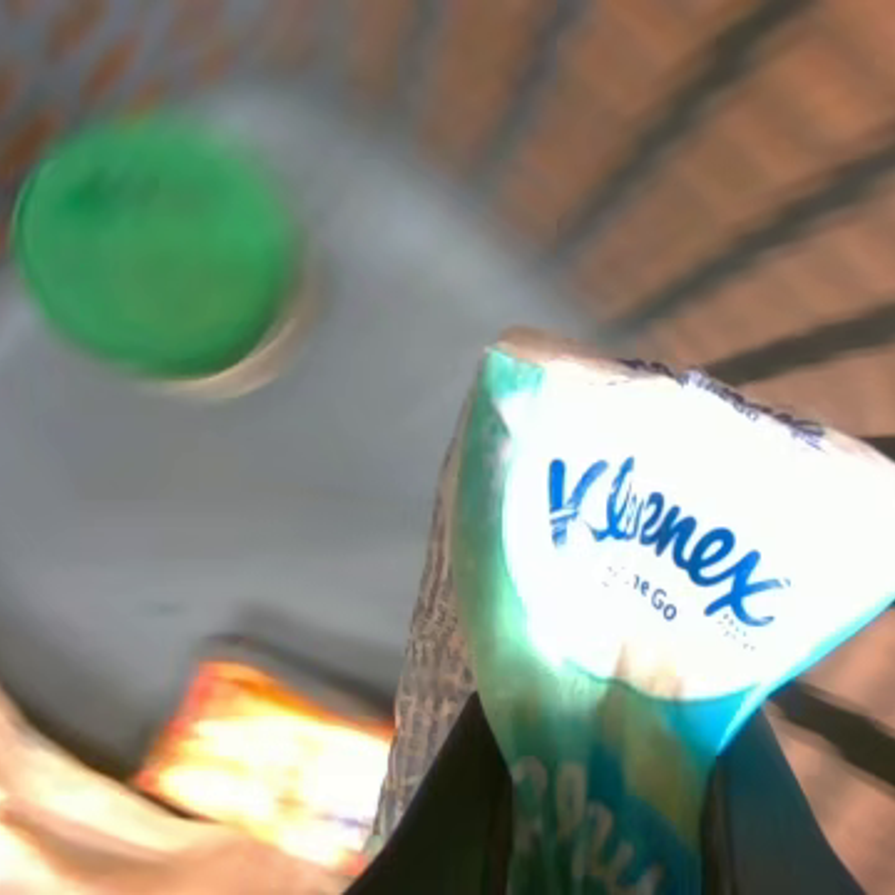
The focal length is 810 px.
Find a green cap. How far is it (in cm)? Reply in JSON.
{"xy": [155, 232], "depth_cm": 21.8}
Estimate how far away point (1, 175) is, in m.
0.240
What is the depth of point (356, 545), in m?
0.309
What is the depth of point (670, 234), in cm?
22.1
